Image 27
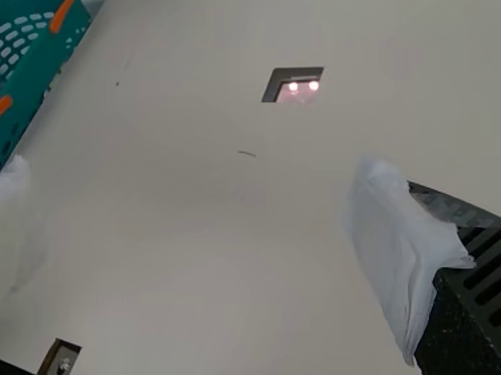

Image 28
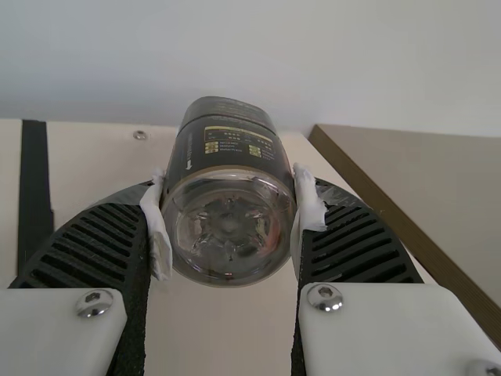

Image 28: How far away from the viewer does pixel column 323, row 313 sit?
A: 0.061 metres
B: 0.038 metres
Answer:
A
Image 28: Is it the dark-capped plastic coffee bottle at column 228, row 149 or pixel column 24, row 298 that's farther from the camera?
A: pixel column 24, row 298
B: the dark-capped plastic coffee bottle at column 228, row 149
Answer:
B
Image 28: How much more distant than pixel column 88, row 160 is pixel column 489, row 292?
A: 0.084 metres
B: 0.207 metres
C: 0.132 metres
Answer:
A
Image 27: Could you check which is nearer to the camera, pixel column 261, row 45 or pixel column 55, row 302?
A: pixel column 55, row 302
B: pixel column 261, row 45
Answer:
A
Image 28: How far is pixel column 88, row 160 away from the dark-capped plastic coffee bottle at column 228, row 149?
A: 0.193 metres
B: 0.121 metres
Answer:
A
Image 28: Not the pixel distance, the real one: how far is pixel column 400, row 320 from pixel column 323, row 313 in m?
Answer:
0.015 metres.
